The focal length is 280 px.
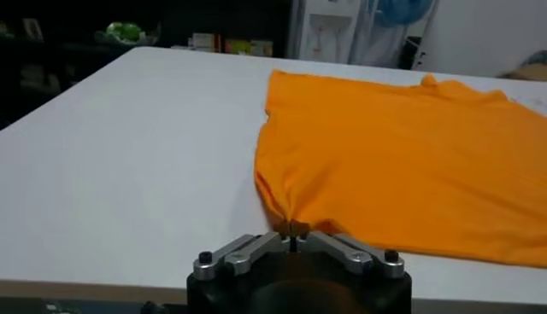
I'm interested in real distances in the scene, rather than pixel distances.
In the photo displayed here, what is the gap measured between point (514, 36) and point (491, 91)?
1.957 meters

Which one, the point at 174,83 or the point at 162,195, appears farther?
the point at 174,83

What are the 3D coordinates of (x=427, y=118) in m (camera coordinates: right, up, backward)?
(0.259, 0.071, -0.476)

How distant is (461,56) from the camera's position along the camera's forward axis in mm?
2025

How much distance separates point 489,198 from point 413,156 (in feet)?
0.313

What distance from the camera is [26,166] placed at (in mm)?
295

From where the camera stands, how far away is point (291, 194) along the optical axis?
11.39 inches

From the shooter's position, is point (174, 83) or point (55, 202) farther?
point (174, 83)

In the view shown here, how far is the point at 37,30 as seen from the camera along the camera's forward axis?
5.623 ft

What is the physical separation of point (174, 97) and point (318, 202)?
1.021 feet

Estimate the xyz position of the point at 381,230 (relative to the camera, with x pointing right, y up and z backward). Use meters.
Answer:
(0.105, -0.071, -0.278)

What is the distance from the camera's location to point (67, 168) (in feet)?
0.980

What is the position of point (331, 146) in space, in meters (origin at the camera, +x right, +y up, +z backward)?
(0.073, 0.018, -0.375)

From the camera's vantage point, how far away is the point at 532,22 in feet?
6.256

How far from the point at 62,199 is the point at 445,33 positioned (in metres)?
2.356

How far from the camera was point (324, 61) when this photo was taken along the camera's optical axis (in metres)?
1.673

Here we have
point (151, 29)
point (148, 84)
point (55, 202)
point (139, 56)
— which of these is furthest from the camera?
point (151, 29)

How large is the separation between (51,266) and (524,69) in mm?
2708

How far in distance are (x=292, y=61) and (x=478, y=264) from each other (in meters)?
0.575

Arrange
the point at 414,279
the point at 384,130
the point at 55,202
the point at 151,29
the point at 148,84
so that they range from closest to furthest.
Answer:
the point at 414,279, the point at 55,202, the point at 384,130, the point at 148,84, the point at 151,29

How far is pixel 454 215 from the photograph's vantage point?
289 mm

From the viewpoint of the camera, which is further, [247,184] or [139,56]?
[139,56]

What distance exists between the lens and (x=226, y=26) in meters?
1.855
